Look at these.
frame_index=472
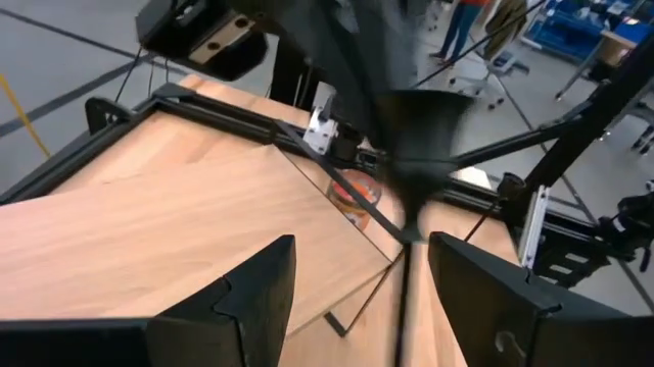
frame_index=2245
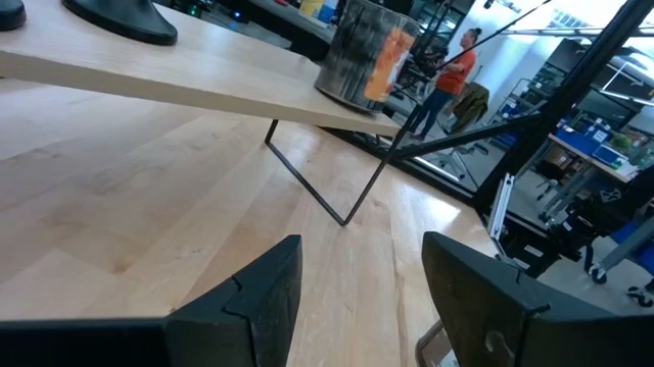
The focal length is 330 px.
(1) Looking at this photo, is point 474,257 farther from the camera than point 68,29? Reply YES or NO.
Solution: NO
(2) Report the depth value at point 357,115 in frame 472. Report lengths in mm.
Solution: 113
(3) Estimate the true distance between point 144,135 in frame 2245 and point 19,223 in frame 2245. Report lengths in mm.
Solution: 185
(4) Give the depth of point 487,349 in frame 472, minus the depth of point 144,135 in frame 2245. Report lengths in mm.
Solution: -318
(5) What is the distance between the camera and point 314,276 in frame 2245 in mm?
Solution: 327
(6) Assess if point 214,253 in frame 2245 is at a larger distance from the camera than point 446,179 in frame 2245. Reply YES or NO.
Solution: NO
